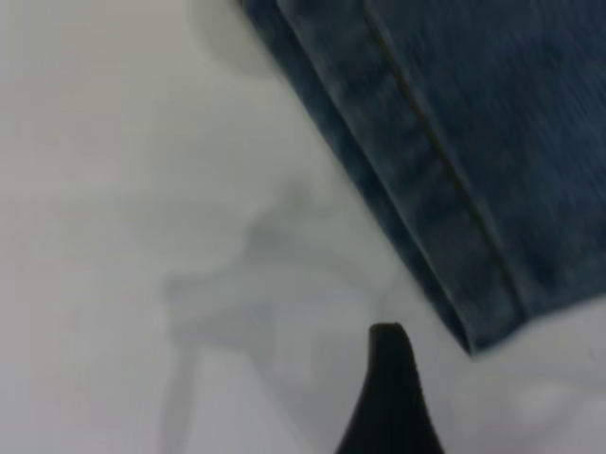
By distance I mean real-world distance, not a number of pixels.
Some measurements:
spatial distance the point at (151, 380) to the point at (100, 195)	2.1 in
the point at (202, 226) depth estimate	5.9 in
depth at the point at (469, 415)	6.0 in
the point at (518, 258) distance from viewpoint	5.5 in
measured depth of the point at (151, 380)	6.4 in
